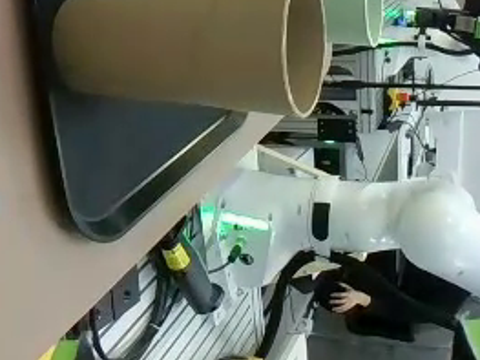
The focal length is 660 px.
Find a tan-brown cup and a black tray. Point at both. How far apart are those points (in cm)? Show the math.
Tan-brown cup: at (234, 41), depth ≈ 34.9 cm
Black tray: at (121, 150), depth ≈ 48.2 cm
Gap across the image ≈ 11.6 cm
Depth gap = 48.2 - 34.9 = 13.3 cm
Distance = √(gap across the image² + depth gap²) = √(11.6² + 13.3²) = 17.6 cm
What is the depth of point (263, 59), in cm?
34.6
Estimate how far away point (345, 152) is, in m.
2.826
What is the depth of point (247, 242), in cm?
99.3
